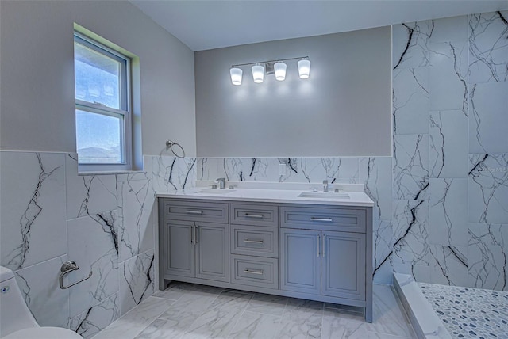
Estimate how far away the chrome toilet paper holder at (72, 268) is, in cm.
156.2
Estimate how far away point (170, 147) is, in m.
2.678
